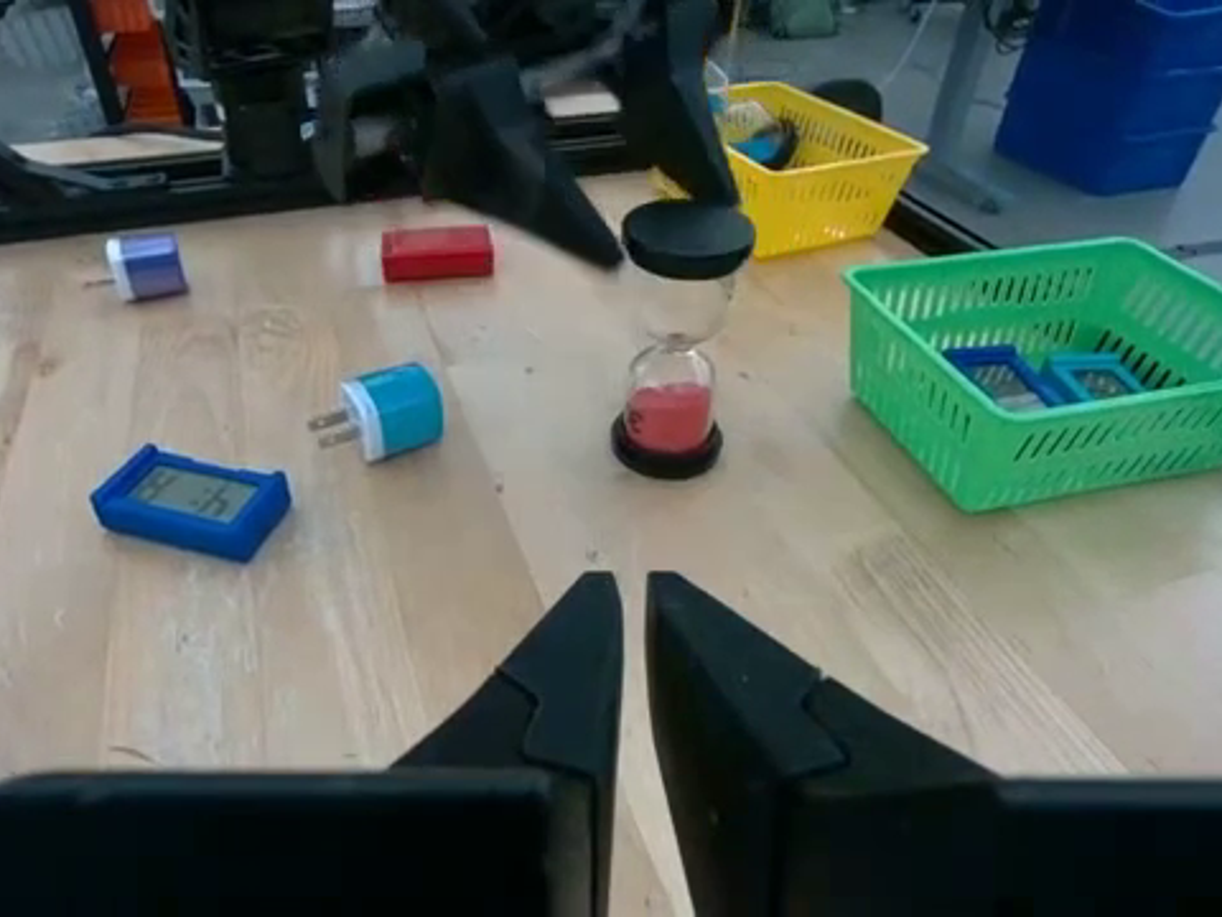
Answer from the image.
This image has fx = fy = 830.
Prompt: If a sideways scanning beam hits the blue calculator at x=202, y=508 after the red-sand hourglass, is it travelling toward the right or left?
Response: left

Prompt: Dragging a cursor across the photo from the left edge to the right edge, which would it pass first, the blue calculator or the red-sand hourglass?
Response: the blue calculator

